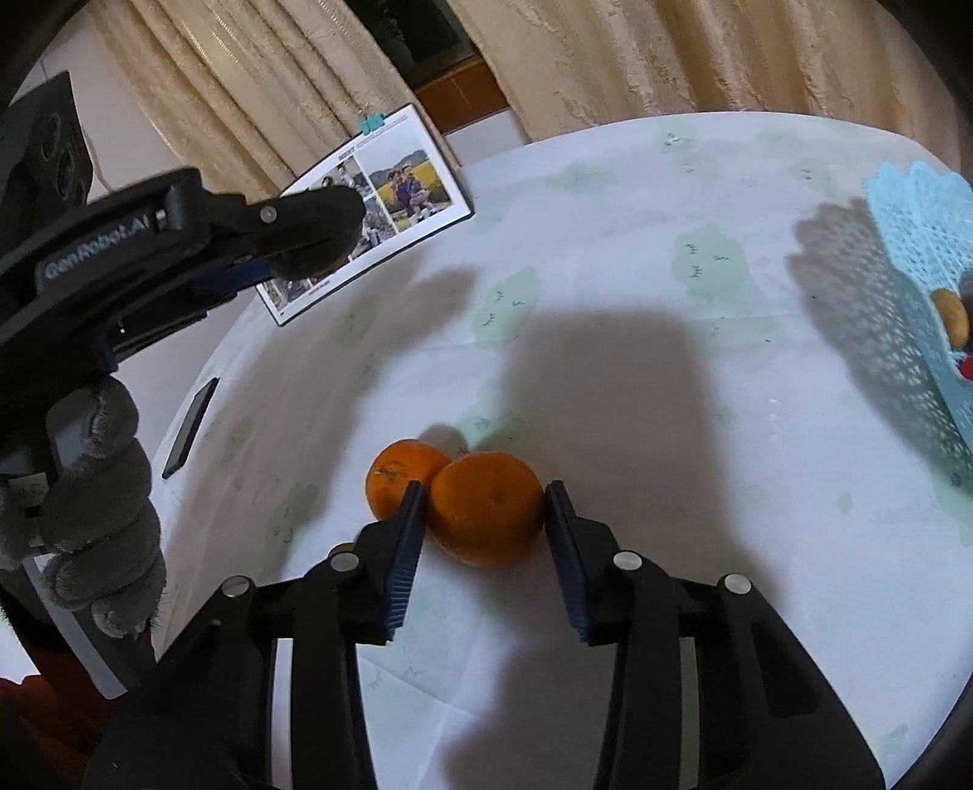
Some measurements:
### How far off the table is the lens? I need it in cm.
around 12.3cm

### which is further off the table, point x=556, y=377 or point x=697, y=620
point x=697, y=620

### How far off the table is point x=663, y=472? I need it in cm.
around 0.0cm

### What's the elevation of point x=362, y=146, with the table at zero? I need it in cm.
around 12.0cm

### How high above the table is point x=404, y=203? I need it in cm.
around 4.2cm

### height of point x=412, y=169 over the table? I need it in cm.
around 6.9cm

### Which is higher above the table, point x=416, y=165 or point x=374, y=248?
point x=416, y=165

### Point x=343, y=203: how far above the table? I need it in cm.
around 10.9cm

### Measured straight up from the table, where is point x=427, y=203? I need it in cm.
around 3.1cm

